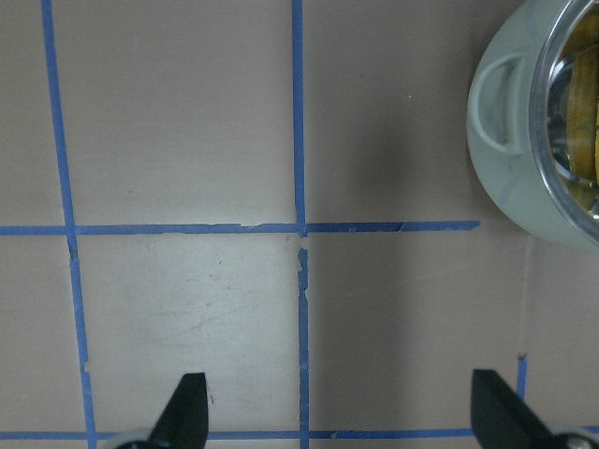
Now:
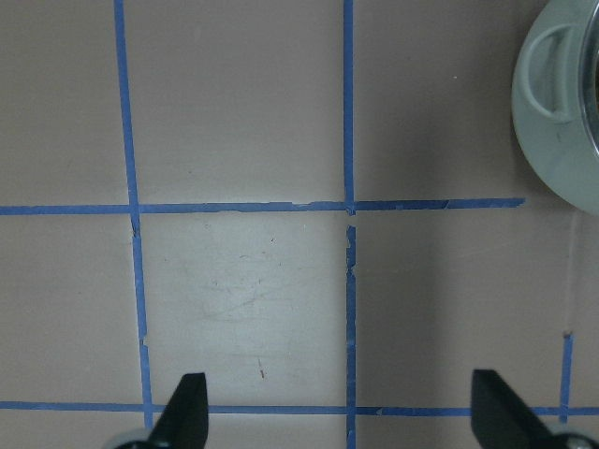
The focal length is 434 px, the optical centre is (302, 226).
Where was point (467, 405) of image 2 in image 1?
[423, 426]
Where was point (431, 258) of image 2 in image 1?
[385, 281]
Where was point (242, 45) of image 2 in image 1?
[185, 56]
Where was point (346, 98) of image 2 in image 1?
[297, 115]
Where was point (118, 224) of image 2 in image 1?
[53, 246]
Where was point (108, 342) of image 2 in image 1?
[47, 370]
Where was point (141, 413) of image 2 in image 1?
[85, 441]
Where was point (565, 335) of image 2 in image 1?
[520, 357]
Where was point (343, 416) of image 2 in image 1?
[297, 441]
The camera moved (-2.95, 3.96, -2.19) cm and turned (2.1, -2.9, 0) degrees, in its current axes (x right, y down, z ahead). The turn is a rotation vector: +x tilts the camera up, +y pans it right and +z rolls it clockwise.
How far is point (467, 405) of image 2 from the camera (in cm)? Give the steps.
Same point in image 1: (423, 426)
Lens distortion: small
Corrected for the turn = (423, 426) rotated by (-2.1, 2.9, 0) degrees = (449, 449)
Parallax in y = 449 - 405 = 44 px
Pixels from centre = 449 - 226 = 223 px
Depth = (focal length · move down - pixels from centre · move ahead) / parallax = (434 · 3.96 - 223 · (-2.19)) / 44 = (1718.64 - (-488.37)) / 44 = 2207.01 / 44 = 50.2 cm
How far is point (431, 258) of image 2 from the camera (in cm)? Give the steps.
Same point in image 1: (385, 281)
Lens distortion: small
Corrected for the turn = (385, 281) rotated by (-2.1, 2.9, 0) degrees = (409, 298)
Parallax in y = 298 - 258 = 40 px
Pixels from centre = 298 - 226 = 72 px
Depth = (focal length · move down - pixels from centre · move ahead) / parallax = (434 · 3.96 - 72 · (-2.19)) / 40 = (1718.64 - (-157.68)) / 40 = 1876.32 / 40 = 46.9 cm
